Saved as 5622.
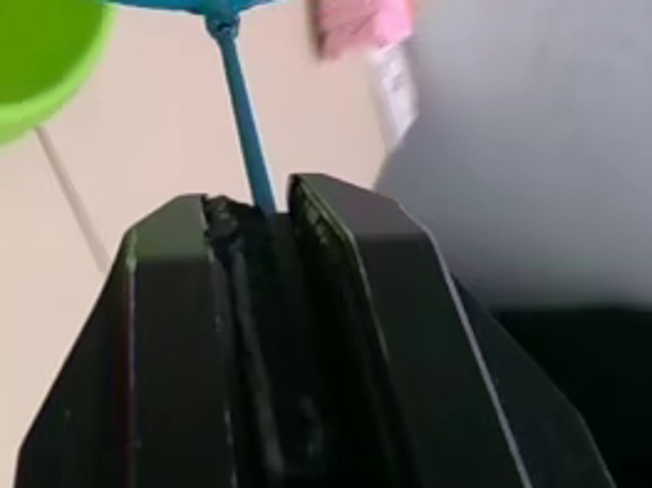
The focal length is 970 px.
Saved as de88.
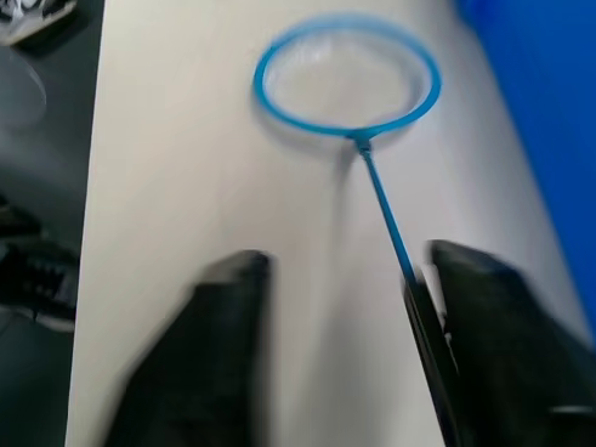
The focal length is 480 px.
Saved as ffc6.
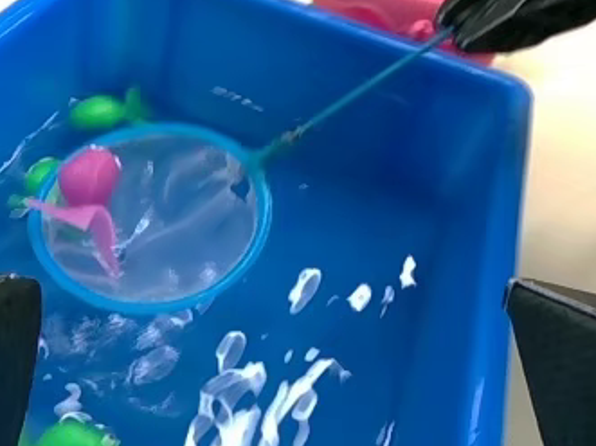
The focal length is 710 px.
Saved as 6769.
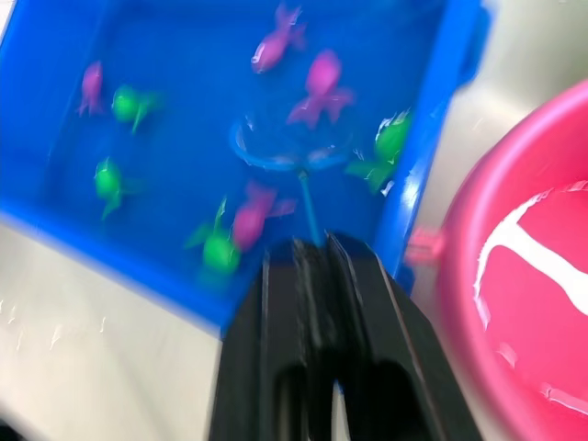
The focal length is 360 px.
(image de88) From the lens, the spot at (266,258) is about 9.3 centimetres away.
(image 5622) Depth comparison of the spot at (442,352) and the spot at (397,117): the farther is the spot at (397,117).
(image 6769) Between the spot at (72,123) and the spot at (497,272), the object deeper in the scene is the spot at (72,123).
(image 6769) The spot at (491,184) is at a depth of 10.9 centimetres.
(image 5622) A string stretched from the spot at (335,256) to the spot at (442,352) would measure 1.2 centimetres.
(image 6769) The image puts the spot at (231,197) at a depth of 20.1 centimetres.
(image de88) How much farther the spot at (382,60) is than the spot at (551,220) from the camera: 4.0 centimetres.
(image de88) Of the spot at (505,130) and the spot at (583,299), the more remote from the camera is the spot at (505,130).
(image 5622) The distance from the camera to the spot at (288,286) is 7.7 centimetres.
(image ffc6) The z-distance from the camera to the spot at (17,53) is 23.4 centimetres.
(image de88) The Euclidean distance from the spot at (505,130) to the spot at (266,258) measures 12.4 centimetres.
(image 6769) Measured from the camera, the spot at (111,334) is 24.4 centimetres away.
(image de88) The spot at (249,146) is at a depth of 17.5 centimetres.
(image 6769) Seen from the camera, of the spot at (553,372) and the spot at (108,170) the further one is the spot at (108,170).
